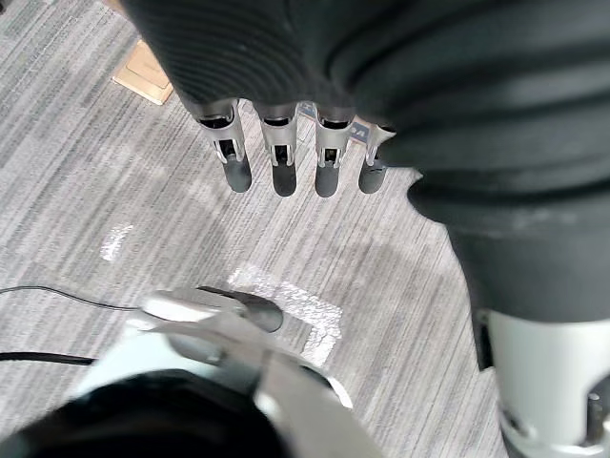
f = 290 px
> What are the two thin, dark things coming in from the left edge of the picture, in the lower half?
Cables
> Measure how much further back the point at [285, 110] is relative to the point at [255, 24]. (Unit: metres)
My estimate is 0.07 m.
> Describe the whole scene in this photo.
The camera looks down at a grey streaked floor with some pale, shiny marks on it. Mechanical fingers with dark tips hang from a black, ribbed covering at the top, and a blurry white and black device fills the lower left. Dark cables run in from the left edge, and a tan rectangular plate lies on the floor near the top left.
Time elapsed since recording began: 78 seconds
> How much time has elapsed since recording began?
78 seconds have elapsed since recording began.
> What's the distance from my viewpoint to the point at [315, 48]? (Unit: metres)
0.06 m or so.
